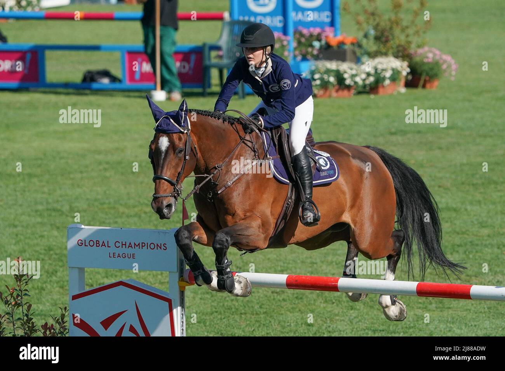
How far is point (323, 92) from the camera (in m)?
18.719
